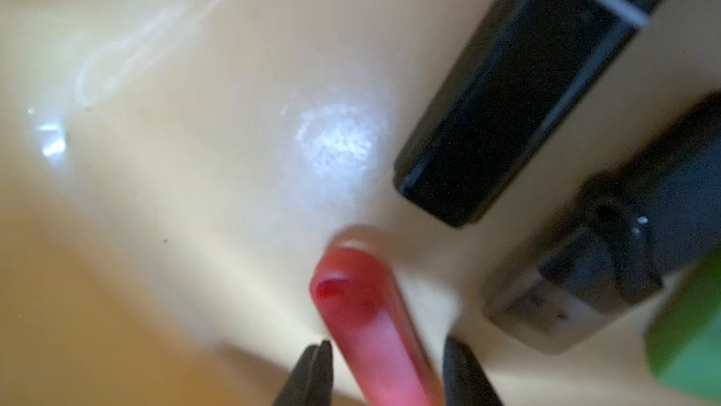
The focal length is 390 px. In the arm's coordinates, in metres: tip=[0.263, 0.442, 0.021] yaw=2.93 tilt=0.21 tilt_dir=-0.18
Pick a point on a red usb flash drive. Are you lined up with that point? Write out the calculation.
Red usb flash drive: pixel (376, 348)
Spot straight below the gripper: (390, 374)
Offset right in the picture ≈ -0.003 m
Offset up in the picture ≈ 0.013 m
Picture right, in the arm's axes = (cos(yaw), sin(yaw)) = (cos(2.93), sin(2.93)) = (-0.978, 0.210)
Picture up, in the arm's axes = (-sin(yaw), cos(yaw)) = (-0.210, -0.978)
Move = offset right · picture right + offset up · picture up = -0.003 · (-0.978, 0.210) + 0.013 · (-0.210, -0.978) = (0.000, -0.013) m
Goal = tip + move = (0.263, 0.442) + (0.000, -0.013) = (0.263, 0.429) m
Distance to move = √(0.000² + (-0.013)²) = 0.013 m
Lined up (within 0.02 m)? 0.013 < 0.02, so yes
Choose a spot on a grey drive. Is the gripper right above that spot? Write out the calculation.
Grey drive: pixel (648, 228)
Spot straight below the gripper: (390, 374)
Offset right in the picture ≈ 0.042 m
Offset up in the picture ≈ 0.048 m
Picture right, in the arm's axes = (cos(yaw), sin(yaw)) = (cos(2.93), sin(2.93)) = (-0.978, 0.210)
Picture up, in the arm's axes = (-sin(yaw), cos(yaw)) = (-0.210, -0.978)
Move = offset right · picture right + offset up · picture up = 0.042 · (-0.978, 0.210) + 0.048 · (-0.210, -0.978) = (-0.051, -0.038) m
Goal = tip + move = (0.263, 0.442) + (-0.051, -0.038) = (0.212, 0.404) m
Distance to move = √((-0.051)² + (-0.038)²) = 0.064 m
Lined up (within 0.02 m)? 0.064 ≥ 0.02, so no
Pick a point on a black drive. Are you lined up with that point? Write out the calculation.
Black drive: pixel (559, 45)
Spot straight below the gripper: (390, 374)
Offset right in the picture ≈ 0.022 m
Offset up in the picture ≈ 0.075 m
Picture right, in the arm's axes = (cos(yaw), sin(yaw)) = (cos(2.93), sin(2.93)) = (-0.978, 0.210)
Picture up, in the arm's axes = (-sin(yaw), cos(yaw)) = (-0.210, -0.978)
Move = offset right · picture right + offset up · picture up = 0.022 · (-0.978, 0.210) + 0.075 · (-0.210, -0.978) = (-0.037, -0.069) m
Goal = tip + move = (0.263, 0.442) + (-0.037, -0.069) = (0.226, 0.373) m
Distance to move = √((-0.037)² + (-0.069)²) = 0.078 m
Lined up (within 0.02 m)? 0.078 ≥ 0.02, so no
